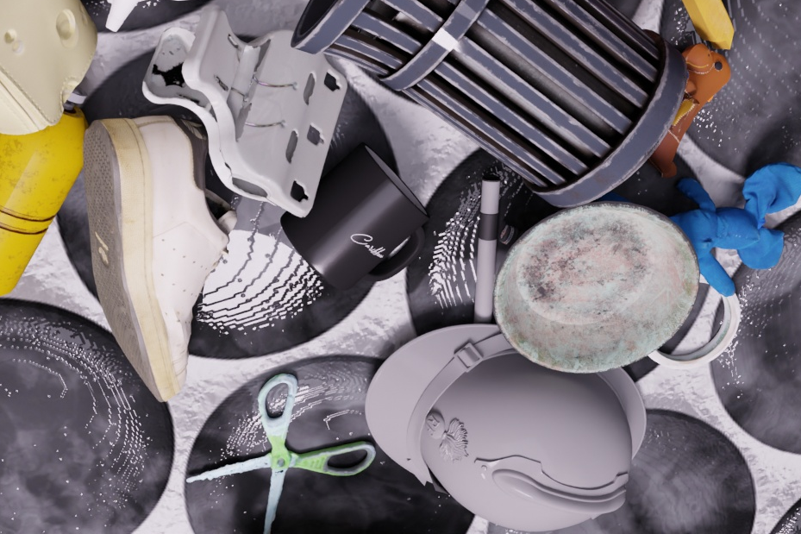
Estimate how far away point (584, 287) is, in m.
0.604
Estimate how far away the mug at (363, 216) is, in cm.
62.2
